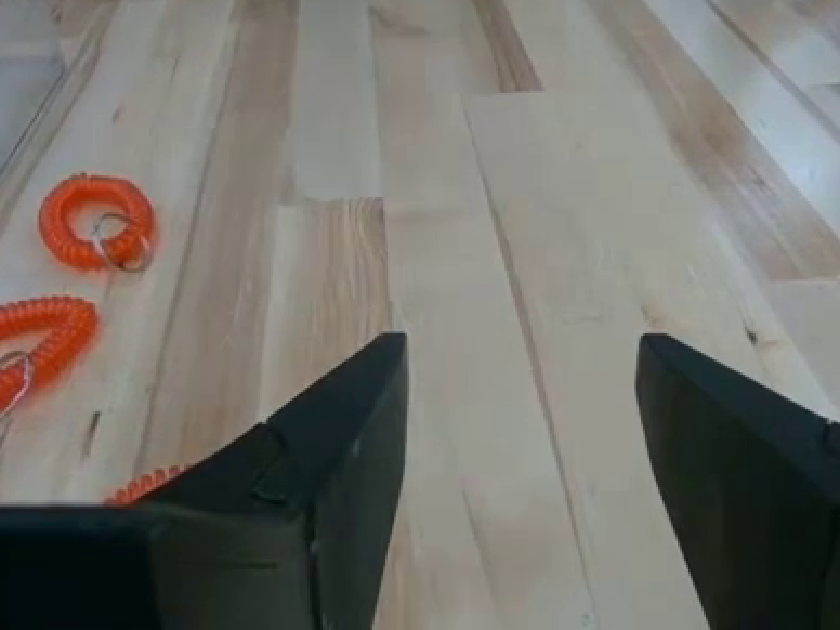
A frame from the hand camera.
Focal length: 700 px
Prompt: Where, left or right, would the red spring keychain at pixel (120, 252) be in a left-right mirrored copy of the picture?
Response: right

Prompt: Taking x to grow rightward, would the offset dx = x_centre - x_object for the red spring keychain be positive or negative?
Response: positive

